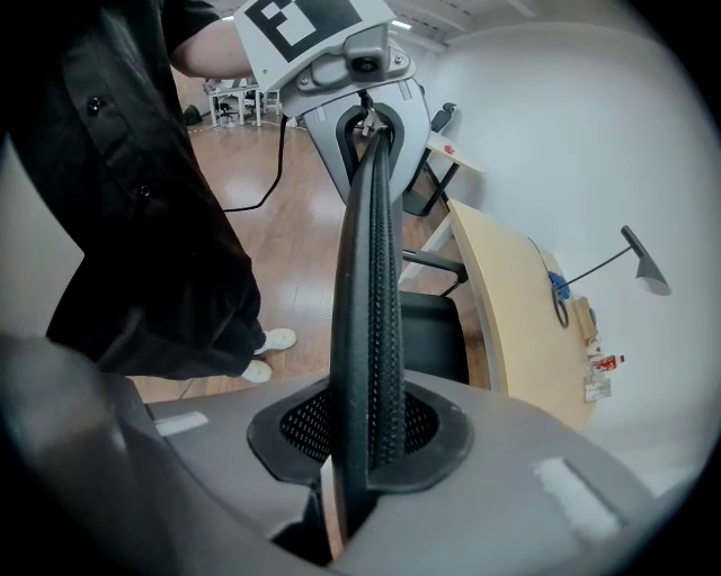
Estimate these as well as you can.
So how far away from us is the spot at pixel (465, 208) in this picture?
586 mm.
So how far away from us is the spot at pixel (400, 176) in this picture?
124 mm.
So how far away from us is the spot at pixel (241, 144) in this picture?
1729 mm.
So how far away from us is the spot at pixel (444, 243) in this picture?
734 mm.
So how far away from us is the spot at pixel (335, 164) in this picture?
125 mm.
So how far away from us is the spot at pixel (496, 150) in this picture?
1242 mm.
